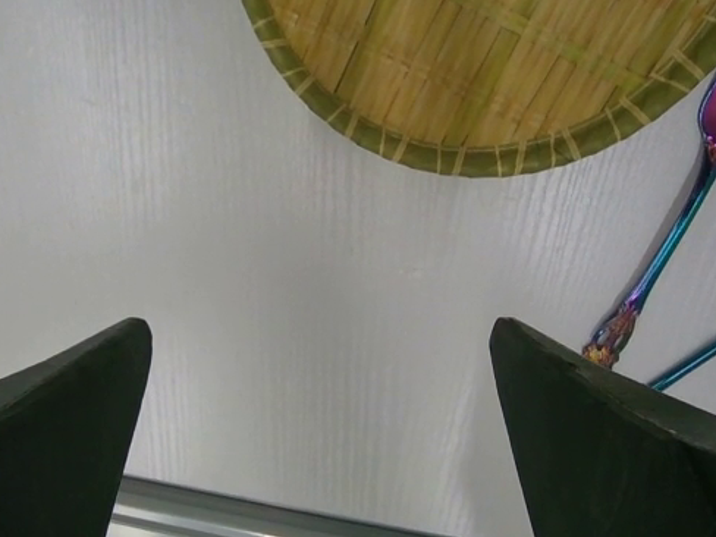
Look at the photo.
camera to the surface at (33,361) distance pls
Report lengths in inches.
12.9 in
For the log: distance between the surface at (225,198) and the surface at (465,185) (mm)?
107 mm
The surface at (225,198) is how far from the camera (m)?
0.259 m
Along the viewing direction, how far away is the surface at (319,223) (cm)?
25.9 cm
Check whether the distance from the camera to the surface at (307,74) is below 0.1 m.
No
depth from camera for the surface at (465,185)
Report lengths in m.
0.244 m
